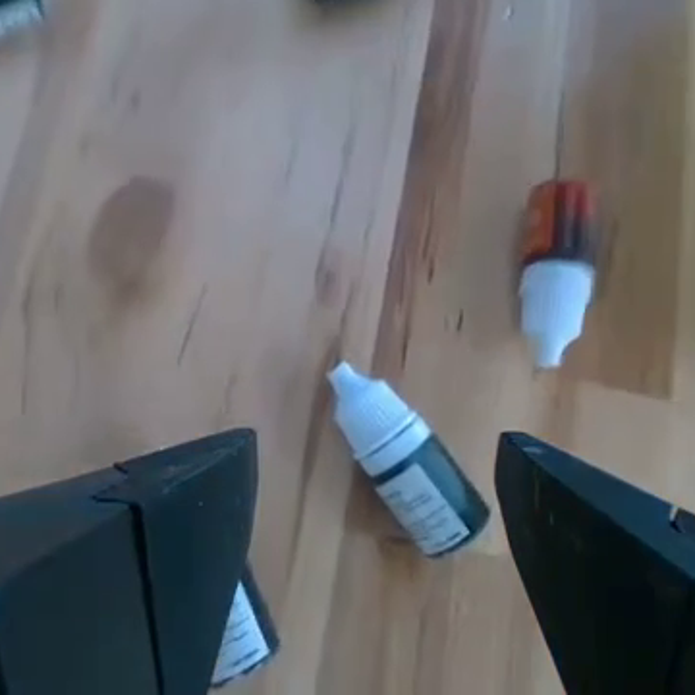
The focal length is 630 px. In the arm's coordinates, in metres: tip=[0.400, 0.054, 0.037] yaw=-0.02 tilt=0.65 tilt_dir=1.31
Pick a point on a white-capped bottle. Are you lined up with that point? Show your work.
White-capped bottle: pixel (427, 493)
Going straight down, the gripper lands at: (338, 472)
Gap right in the image: about 0.016 m
Gap up in the image: about -0.005 m
Image right, in the arm's axes = (cos(yaw), sin(yaw)) = (cos(-0.02), sin(-0.02)) = (1.000, -0.020)
Image up, in the arm's axes = (-sin(yaw), cos(yaw)) = (0.020, 1.000)
Move = gap right * image right + gap up * image up = 0.016 * (1.000, -0.020) + (-0.005) * (0.020, 1.000) = (0.016, -0.005) m
Target = tip + move = (0.400, 0.054) + (0.016, -0.005) = (0.416, 0.049) m
Distance to move = sqrt(0.016^2 + (-0.005)^2) = 0.017 m
Lined up (within 0.02 m)? 0.017 < 0.02, so yes
